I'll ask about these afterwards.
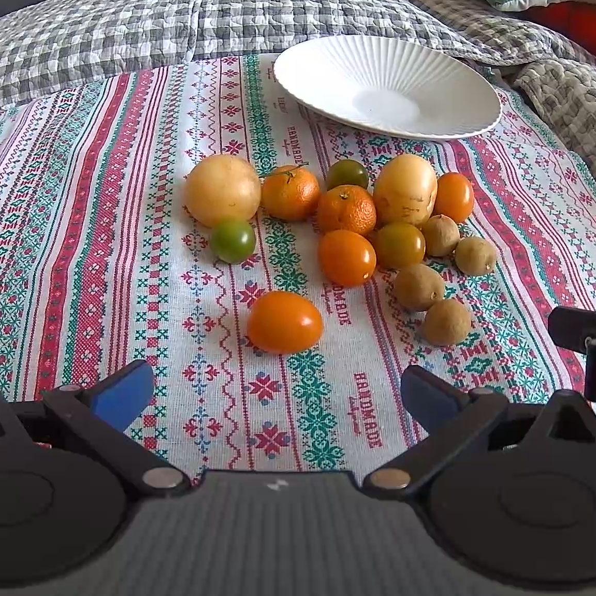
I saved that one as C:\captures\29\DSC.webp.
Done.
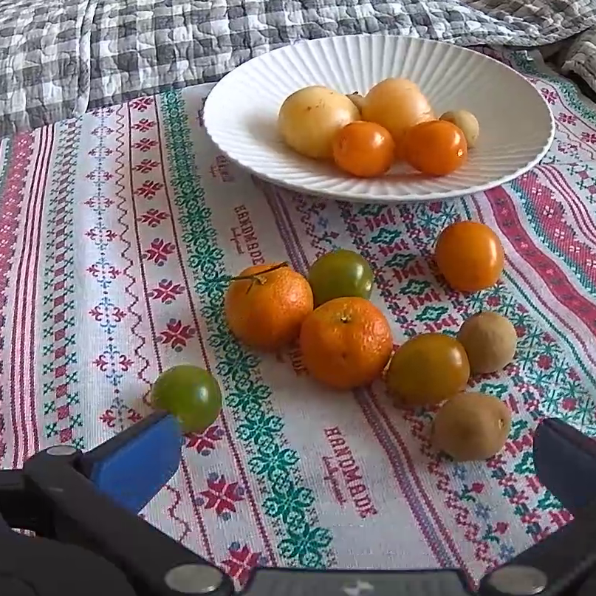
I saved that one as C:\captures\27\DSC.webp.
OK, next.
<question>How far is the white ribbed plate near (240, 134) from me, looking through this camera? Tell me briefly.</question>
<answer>Somewhere near 12.1 in.</answer>
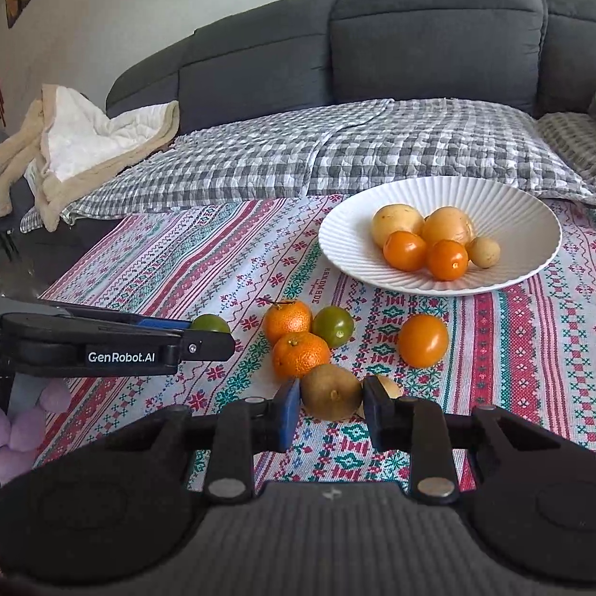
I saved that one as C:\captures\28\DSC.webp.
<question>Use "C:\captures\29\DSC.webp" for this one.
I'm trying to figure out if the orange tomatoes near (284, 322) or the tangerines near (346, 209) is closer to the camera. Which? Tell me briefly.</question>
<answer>Should be the orange tomatoes.</answer>
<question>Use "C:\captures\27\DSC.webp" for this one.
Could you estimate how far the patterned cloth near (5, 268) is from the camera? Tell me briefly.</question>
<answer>Around 10.4 in.</answer>
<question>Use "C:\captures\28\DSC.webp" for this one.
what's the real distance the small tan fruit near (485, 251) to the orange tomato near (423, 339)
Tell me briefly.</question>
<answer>Close to 3.6 in.</answer>
